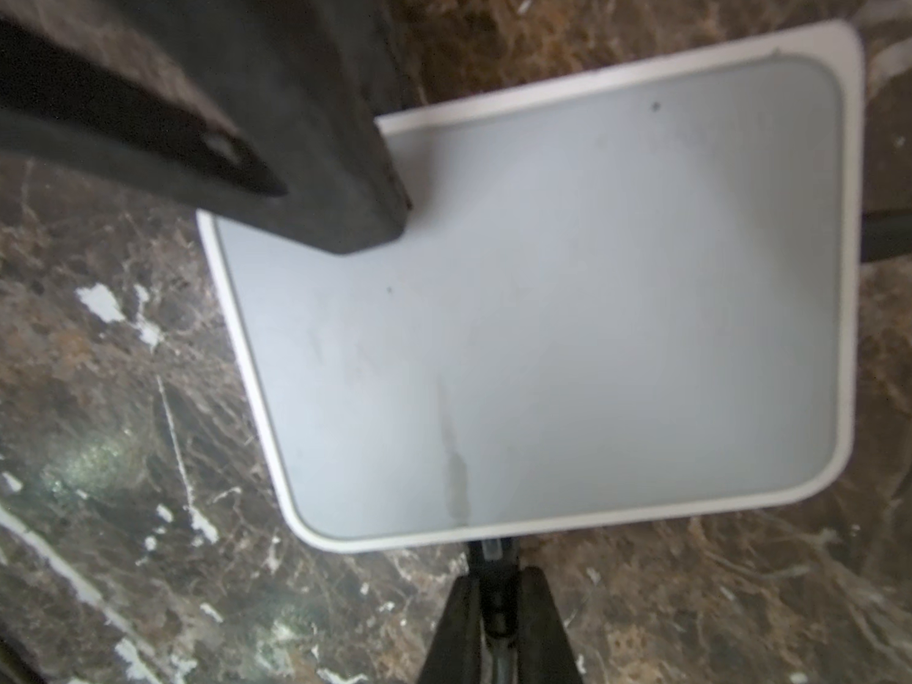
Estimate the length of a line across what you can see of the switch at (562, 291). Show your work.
Actual size: about 7.1 cm
Edge pixels: (519, 87), (611, 523)
Size in the image = sqrt((611 - 519)^2 + (523 - 87)^2) = 446 px
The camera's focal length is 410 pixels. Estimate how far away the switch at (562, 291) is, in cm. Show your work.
Distance from the camera = focal length * actual size / size in the image = 410 * 7.1 / 446 = 6.5 cm
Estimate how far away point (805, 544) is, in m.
0.099
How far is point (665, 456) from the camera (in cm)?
7.3
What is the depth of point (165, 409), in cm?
10.1
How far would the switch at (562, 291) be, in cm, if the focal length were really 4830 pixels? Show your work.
Distance from the camera = focal length * actual size / size in the image = 4830 * 7.1 / 446 = 76.9 cm
